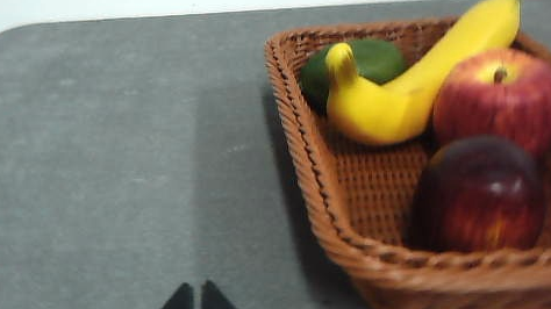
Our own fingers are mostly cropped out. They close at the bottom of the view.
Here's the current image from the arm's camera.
Input: How far in the gripper's pointing direction does the dark green rounded fruit lie beyond the fingertips?
Options: 11 inches | 23 inches
Output: 11 inches
Input: What's the along-axis gap between the gripper tips and the red apple seen at (503,92)?
Options: 8 inches | 15 inches
Output: 8 inches
Input: Need to align with the dark green rounded fruit: what's my horizontal and vertical correction?
Options: left by 5 inches, up by 0 inches | right by 5 inches, up by 0 inches
Output: right by 5 inches, up by 0 inches
Input: Verify: TCP axis passes within 2 inches of the woven wicker basket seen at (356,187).
Options: No | Yes
Output: No
Input: how far is the curved yellow banana seen at (390,113) off the gripper centerline, left or right?
Options: left by 5 inches | right by 5 inches
Output: right by 5 inches
